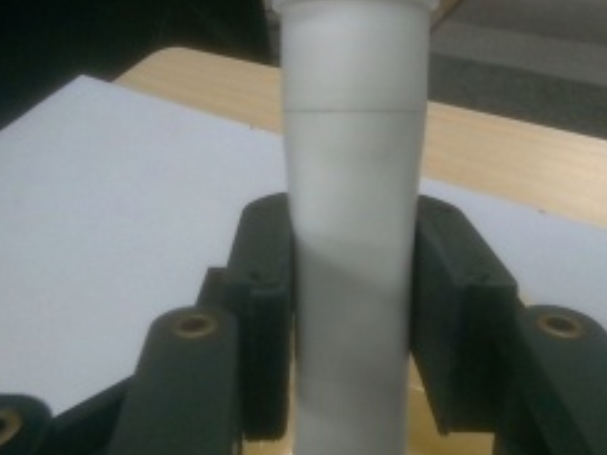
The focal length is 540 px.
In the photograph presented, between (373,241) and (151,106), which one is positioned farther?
(151,106)

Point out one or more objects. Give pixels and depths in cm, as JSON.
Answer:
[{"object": "white tube", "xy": [353, 238], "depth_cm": 8.1}]

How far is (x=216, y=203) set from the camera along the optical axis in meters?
0.337

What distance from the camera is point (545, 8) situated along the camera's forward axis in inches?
69.11

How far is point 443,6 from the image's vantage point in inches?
69.49

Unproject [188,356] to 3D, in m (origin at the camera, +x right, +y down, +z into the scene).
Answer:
(-0.013, 0.014, 0.062)

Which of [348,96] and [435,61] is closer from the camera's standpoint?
[348,96]

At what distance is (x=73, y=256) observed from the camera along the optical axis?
0.323 meters

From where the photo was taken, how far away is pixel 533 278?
265 millimetres

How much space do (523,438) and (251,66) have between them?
0.460 meters

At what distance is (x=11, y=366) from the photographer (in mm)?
276

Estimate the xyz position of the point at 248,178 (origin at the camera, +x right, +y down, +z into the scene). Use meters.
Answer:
(-0.035, -0.032, 0.349)

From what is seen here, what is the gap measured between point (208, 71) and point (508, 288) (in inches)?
18.15

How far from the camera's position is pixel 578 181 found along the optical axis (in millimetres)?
330

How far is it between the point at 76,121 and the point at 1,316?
0.602 ft

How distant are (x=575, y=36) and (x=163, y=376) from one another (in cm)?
186.9

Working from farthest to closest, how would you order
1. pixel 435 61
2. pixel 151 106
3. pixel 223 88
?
pixel 435 61
pixel 223 88
pixel 151 106

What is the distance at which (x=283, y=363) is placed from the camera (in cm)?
7.5
